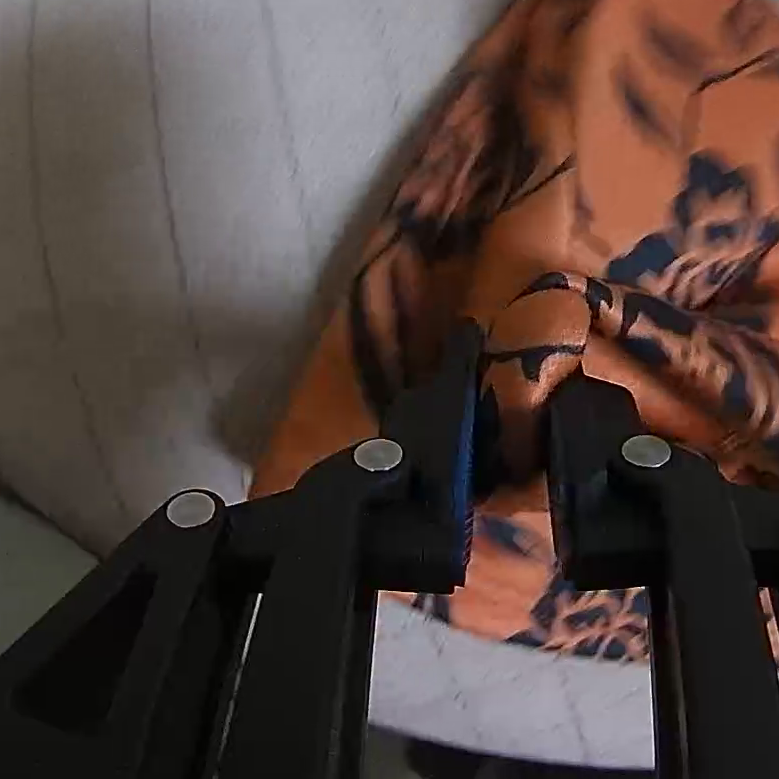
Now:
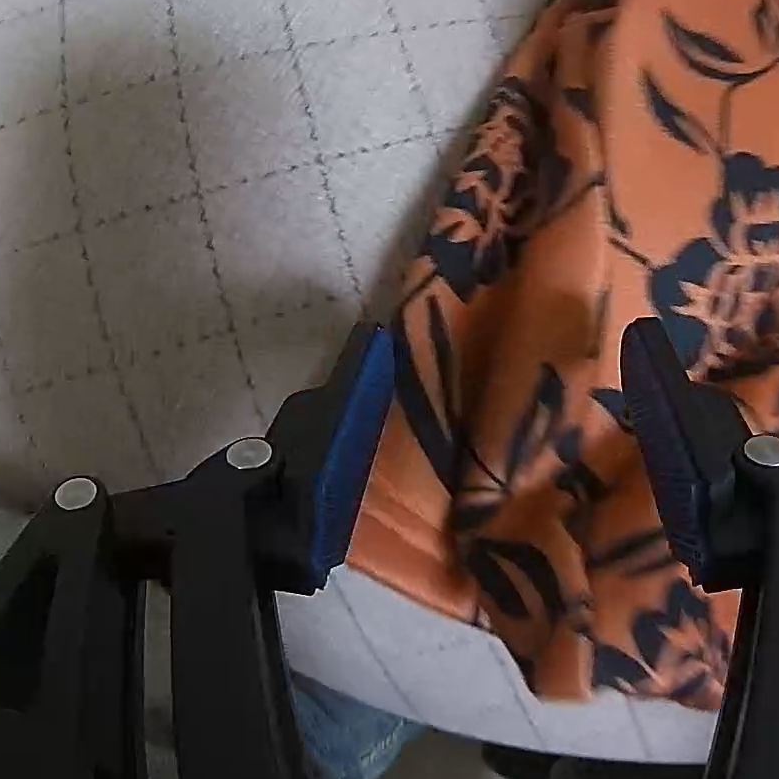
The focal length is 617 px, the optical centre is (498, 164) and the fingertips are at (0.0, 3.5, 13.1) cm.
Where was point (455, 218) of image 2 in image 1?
[418, 192]
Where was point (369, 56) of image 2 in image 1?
[341, 31]
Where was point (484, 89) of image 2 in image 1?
[452, 72]
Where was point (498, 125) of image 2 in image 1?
[467, 102]
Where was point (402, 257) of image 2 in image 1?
[361, 231]
